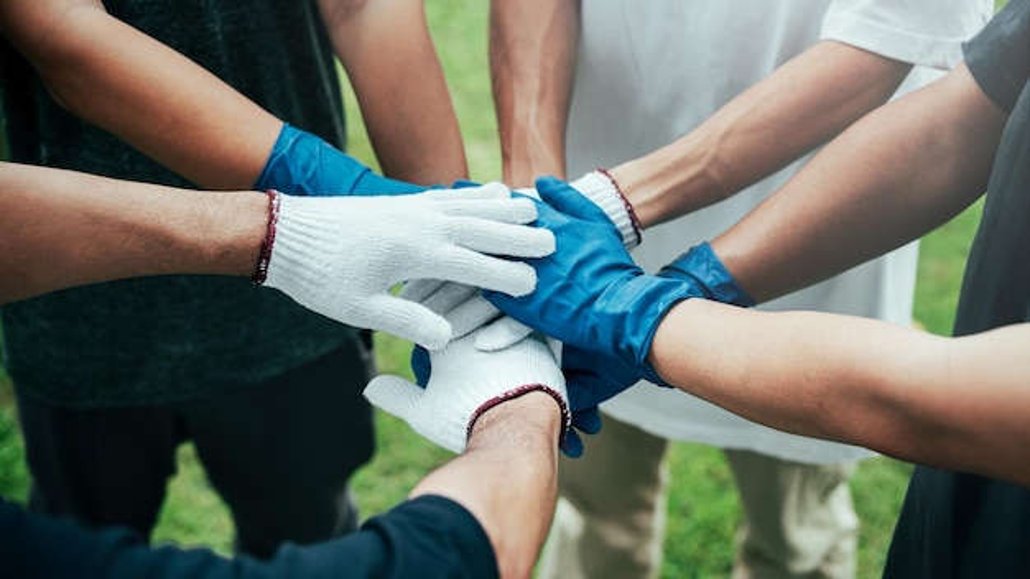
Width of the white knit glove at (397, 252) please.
approx. 0.11m
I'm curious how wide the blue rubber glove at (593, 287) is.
approx. 0.09m
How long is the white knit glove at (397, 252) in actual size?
approx. 0.22m
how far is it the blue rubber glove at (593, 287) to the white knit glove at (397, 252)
approx. 0.15m
